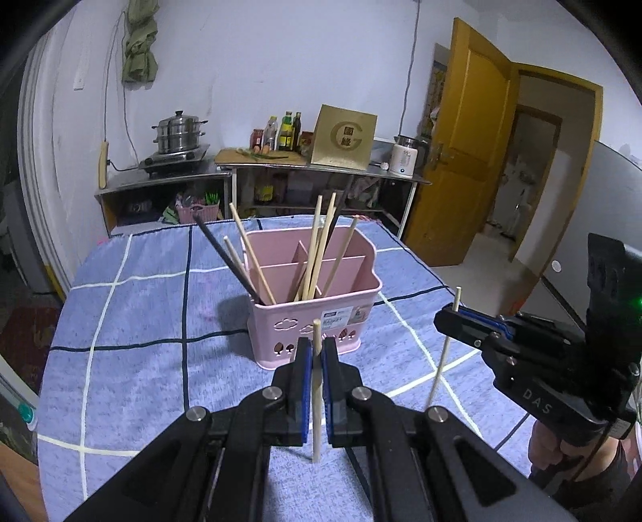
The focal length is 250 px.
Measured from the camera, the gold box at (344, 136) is 1.042 m away.
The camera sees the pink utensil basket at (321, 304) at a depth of 0.250 m.
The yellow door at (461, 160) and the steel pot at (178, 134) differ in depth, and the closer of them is the steel pot.
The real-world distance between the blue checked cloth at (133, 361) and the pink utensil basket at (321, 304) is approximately 0.266 m.
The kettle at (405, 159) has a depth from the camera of 1.180 m.
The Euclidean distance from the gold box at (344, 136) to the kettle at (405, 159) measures 0.381 m.
